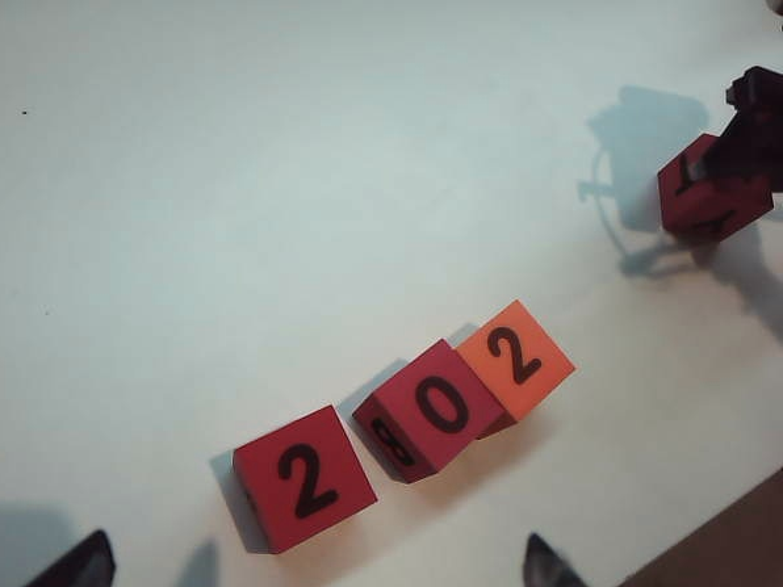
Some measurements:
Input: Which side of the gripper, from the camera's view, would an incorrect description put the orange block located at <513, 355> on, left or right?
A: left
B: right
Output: A
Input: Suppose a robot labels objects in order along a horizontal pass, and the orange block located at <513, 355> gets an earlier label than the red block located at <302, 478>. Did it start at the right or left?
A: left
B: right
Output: B
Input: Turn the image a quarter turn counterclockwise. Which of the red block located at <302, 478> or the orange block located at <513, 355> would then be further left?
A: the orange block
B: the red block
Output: A
